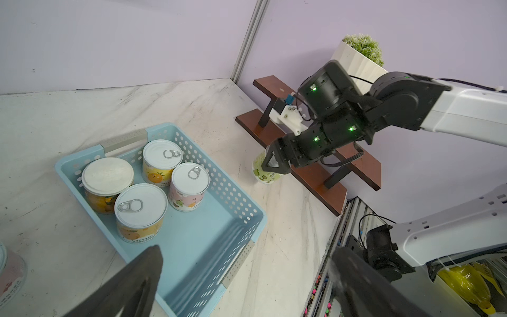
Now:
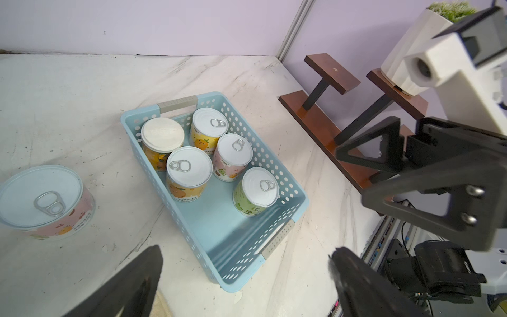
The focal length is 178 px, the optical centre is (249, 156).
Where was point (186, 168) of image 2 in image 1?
[138, 207]
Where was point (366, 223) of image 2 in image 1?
[324, 225]
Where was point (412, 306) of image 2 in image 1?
on the gripper
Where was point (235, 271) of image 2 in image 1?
[197, 308]
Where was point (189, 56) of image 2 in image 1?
[138, 85]
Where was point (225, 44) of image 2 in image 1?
[176, 71]
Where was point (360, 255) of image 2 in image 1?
[324, 257]
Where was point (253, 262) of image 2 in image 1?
[214, 294]
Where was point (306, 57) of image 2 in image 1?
[254, 81]
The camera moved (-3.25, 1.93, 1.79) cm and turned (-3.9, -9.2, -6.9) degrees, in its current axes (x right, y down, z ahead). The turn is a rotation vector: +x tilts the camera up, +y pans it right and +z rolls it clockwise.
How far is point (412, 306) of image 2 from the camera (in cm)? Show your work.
Same point in image 1: it moves with the camera, so can't triangulate
Depth ≈ 6.1 cm
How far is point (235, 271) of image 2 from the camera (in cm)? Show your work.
Same point in image 1: (197, 308)
Lens distortion: small, but non-square pixels can throw off triangulation
Depth ≈ 25.2 cm
